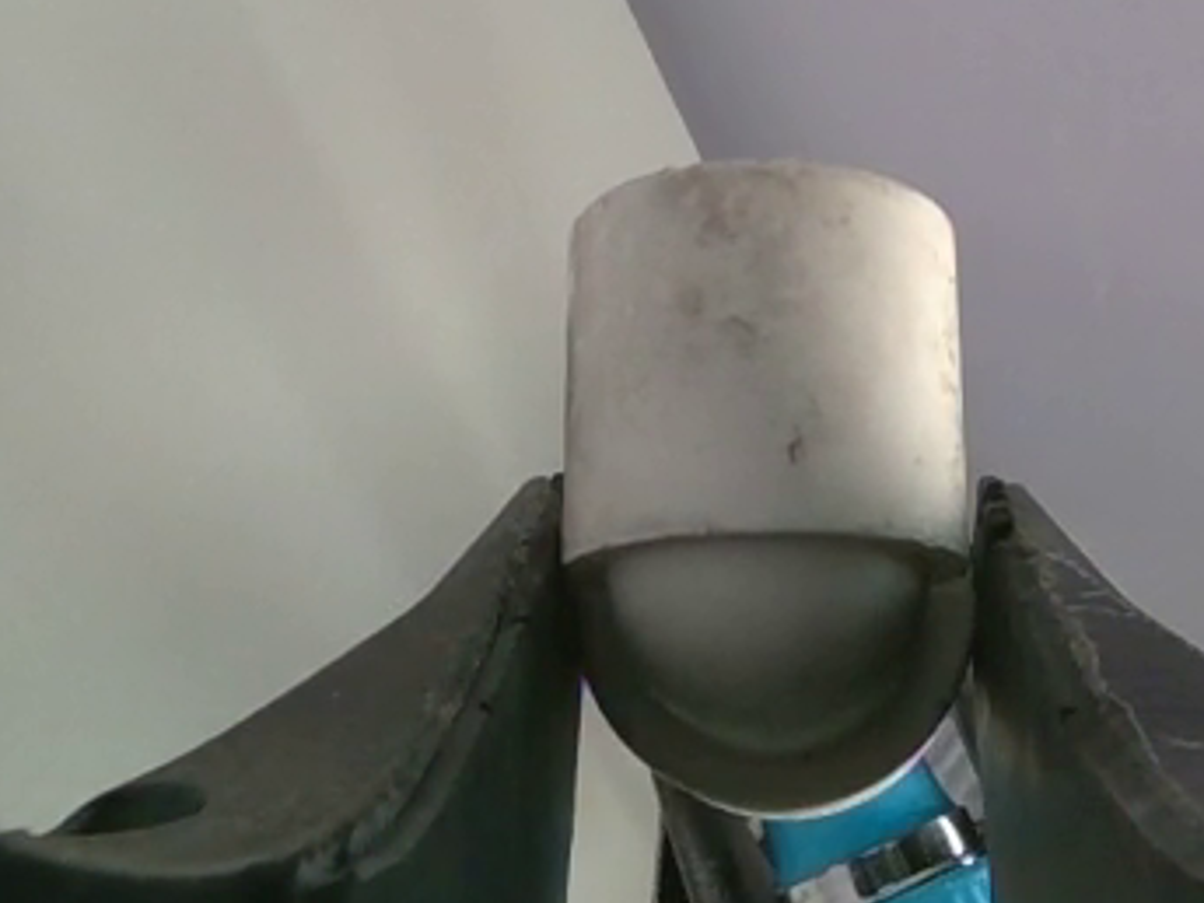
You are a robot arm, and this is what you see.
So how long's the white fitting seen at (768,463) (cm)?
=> 5.4 cm
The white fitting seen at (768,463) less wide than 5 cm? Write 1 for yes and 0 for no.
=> 1
